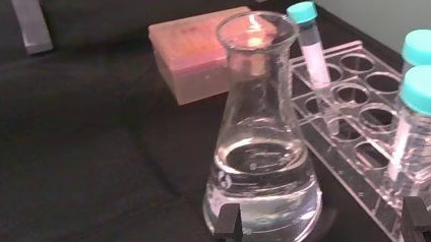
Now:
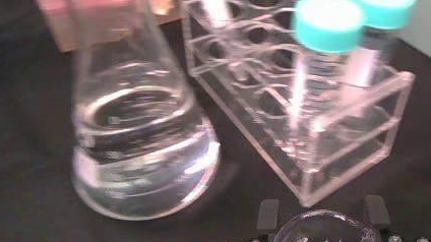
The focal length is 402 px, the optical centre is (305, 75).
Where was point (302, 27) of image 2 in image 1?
[410, 94]
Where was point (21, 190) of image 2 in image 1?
[158, 223]
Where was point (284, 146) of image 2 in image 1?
[383, 195]
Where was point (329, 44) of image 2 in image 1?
out of view
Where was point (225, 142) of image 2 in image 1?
[324, 189]
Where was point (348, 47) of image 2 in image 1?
out of view
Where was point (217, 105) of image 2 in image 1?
[314, 155]
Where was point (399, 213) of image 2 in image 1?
out of view
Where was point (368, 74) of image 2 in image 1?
out of view
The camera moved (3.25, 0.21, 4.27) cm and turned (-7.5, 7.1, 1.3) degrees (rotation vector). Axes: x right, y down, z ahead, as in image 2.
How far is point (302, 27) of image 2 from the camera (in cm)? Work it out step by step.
Same point in image 1: (410, 94)
Lens distortion: small
Corrected for the turn = (410, 94) rotated by (7.5, -7.1, -1.3) degrees = (358, 40)
Disparity in x = 358 − 302 = 56 px
Pixels from centre = 358 − 305 = 53 px
Depth = (focal length × move right − pixels from centre × move ahead) / disparity = (402 × 3.25 − 53 × 4.27) / 56 = (1306.5 − 226.31) / 56 = 1080.19 / 56 = 19.3 cm
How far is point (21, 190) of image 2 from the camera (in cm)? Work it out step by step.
Same point in image 1: (158, 223)
Lens distortion: small
Corrected for the turn = (158, 223) rotated by (7.5, -7.1, -1.3) degrees = (109, 176)
Disparity in x = 109 − 21 = 88 px
Pixels from centre = 109 − 305 = -196 px
Depth = (focal length × move right − pixels from centre × move ahead) / disparity = (402 × 3.25 − (-196) × 4.27) / 88 = (1306.5 − (-836.92)) / 88 = 2143.42 / 88 = 24.4 cm
